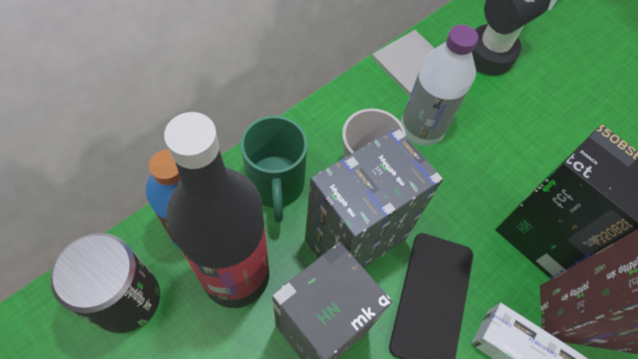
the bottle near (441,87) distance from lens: 55.0 centimetres.
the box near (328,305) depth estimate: 41.6 centimetres.
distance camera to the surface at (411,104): 61.2 centimetres.
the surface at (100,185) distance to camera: 106.0 centimetres.
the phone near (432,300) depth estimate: 55.7 centimetres.
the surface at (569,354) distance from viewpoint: 50.9 centimetres.
